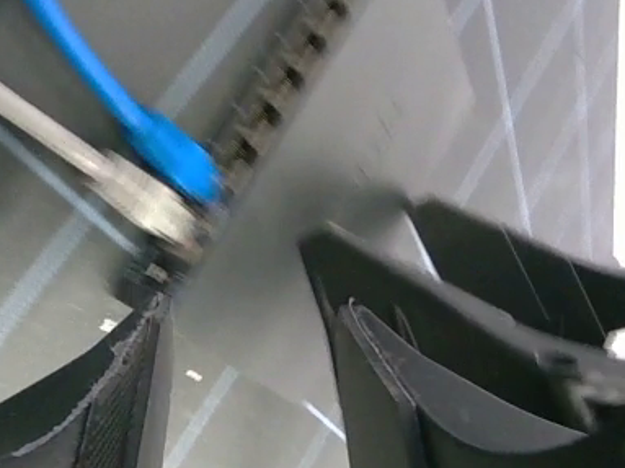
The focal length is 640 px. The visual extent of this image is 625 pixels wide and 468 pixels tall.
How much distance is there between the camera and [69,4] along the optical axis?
0.505 feet

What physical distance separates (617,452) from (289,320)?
19.3 centimetres

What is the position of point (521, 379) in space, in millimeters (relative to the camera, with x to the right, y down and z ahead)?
(51, 35, 159)

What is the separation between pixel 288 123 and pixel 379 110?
51 millimetres

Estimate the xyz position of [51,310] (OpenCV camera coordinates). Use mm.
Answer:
(-74, 22, 177)

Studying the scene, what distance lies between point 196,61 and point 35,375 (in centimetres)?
10.4

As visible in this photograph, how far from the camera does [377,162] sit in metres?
0.245

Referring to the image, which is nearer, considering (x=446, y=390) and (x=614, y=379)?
(x=446, y=390)

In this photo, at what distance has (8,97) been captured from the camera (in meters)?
0.148

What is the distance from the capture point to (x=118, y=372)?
0.098m

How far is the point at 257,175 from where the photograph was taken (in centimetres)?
19.2

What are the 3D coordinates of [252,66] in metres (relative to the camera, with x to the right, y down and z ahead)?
(-0.020, -0.056, 0.212)

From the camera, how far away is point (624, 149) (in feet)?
2.239

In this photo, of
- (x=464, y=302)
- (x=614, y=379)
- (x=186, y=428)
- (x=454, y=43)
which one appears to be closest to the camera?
(x=614, y=379)

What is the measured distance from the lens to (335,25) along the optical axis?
207mm

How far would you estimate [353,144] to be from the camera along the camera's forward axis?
228mm

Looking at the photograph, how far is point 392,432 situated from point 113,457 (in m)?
0.041

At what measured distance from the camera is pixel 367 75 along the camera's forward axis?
0.728ft

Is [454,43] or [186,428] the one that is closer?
[186,428]

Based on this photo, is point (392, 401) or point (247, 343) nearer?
point (392, 401)

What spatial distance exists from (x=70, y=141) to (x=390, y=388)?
109mm

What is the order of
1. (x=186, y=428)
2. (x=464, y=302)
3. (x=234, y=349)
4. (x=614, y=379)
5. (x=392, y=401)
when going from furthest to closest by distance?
(x=186, y=428) → (x=234, y=349) → (x=464, y=302) → (x=614, y=379) → (x=392, y=401)

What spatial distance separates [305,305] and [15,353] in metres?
0.104
